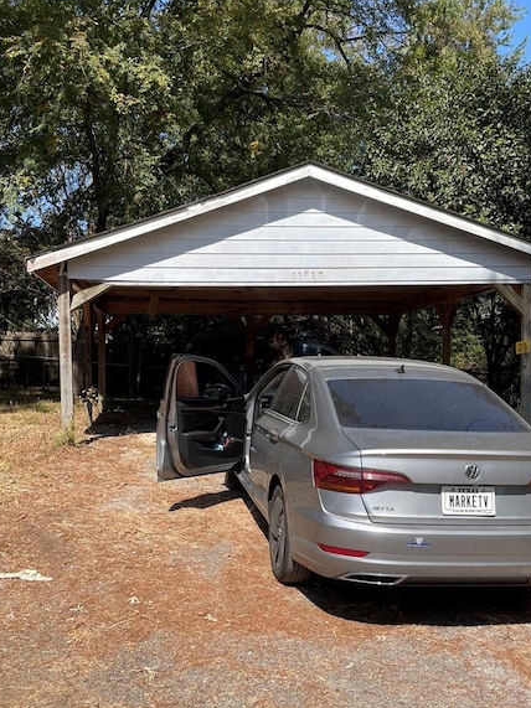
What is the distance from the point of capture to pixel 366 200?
10976mm

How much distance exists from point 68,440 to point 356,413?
714cm

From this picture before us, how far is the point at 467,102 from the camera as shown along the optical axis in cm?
1494

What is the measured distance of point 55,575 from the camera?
548 centimetres

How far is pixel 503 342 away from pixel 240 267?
799cm

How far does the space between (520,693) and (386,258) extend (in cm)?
795

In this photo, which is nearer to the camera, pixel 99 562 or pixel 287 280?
pixel 99 562

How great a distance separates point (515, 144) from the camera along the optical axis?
1414 centimetres

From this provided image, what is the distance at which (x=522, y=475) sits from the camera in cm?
449

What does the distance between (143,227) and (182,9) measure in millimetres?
9666

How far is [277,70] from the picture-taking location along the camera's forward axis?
1868 cm

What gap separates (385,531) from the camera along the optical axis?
4.32 m

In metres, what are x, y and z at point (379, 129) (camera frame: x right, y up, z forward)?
(2.44, 4.83, 16.79)

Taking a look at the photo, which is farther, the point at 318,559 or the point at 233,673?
the point at 318,559

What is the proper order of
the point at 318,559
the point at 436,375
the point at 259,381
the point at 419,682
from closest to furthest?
1. the point at 419,682
2. the point at 318,559
3. the point at 436,375
4. the point at 259,381

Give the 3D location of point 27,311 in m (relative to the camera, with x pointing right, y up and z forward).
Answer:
(-8.06, 1.42, 26.07)

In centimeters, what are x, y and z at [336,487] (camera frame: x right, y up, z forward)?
(42, -79, 449)

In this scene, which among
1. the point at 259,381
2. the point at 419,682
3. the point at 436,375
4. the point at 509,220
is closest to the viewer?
the point at 419,682

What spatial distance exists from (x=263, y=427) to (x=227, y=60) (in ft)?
43.1

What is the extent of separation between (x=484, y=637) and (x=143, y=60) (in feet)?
46.4

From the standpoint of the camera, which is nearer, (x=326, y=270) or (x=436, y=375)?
(x=436, y=375)

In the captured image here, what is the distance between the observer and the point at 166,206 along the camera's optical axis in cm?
1896

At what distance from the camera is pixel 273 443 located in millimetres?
5801
